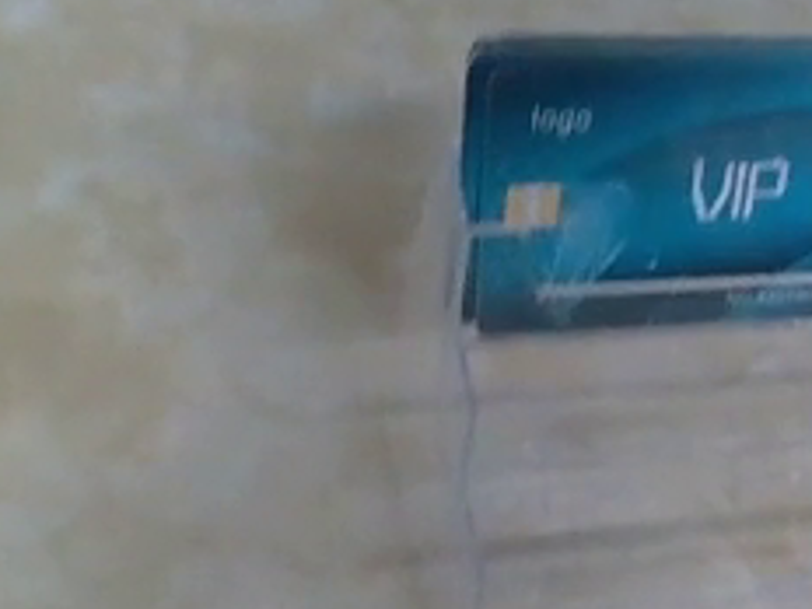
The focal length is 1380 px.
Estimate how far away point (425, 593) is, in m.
0.321
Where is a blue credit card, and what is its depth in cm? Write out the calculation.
Position in the image: (649, 180)
Edges: (680, 36), (680, 323)
Span in the image = 323 - 36 = 287 px
Physical span ≈ 5.8 cm
Depth = focal length × physical span / span in the image = 1380 × 5.8 / 287 = 27.9 cm
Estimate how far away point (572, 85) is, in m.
0.256
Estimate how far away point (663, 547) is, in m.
0.341
